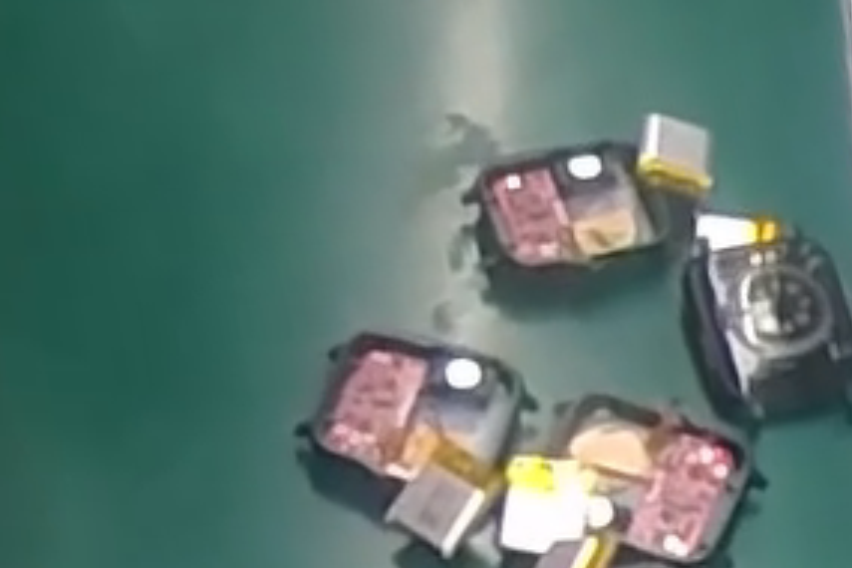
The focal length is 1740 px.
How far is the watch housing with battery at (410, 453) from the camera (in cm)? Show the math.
Edges: (298, 425), (493, 510)
Physical span ≈ 4.7 cm
Apparent span = √((493 − 298)² + (510 − 425)²) = 213 px
Depth = focal length × physical span ÷ apparent span = 1740 × 4.7 ÷ 213 = 38.4 cm
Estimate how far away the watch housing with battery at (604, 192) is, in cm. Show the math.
Edges: (477, 237), (712, 164)
Physical span ≈ 5.9 cm
Apparent span = √((712 − 477)² + (237 − 164)²) = 246 px
Depth = focal length × physical span ÷ apparent span = 1740 × 5.9 ÷ 246 = 41.7 cm
